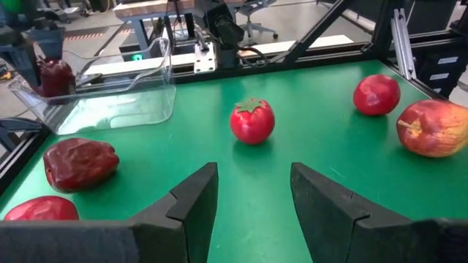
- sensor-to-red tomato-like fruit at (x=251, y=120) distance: 34 centimeters.
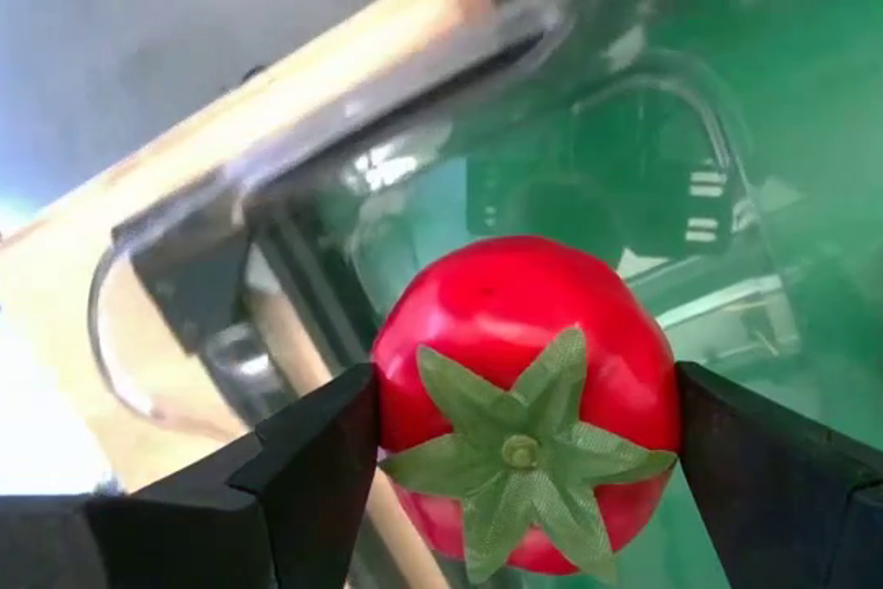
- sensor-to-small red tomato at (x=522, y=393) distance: 8 centimeters.
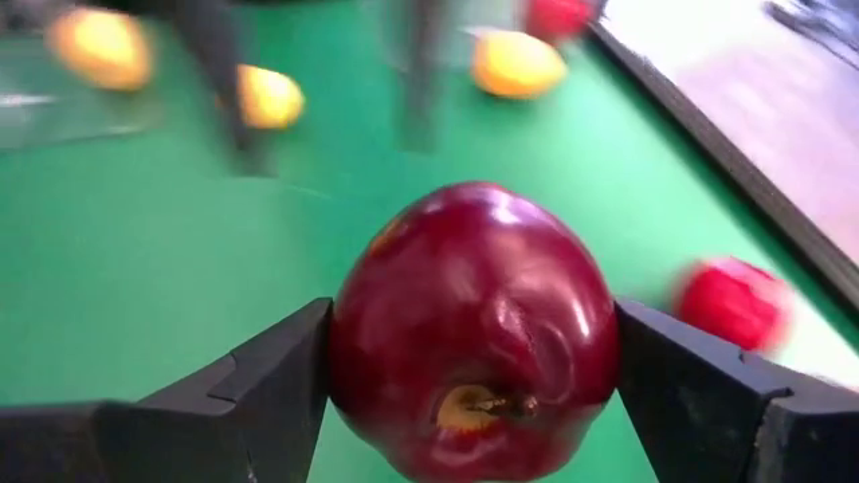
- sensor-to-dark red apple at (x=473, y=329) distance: 8 centimeters.
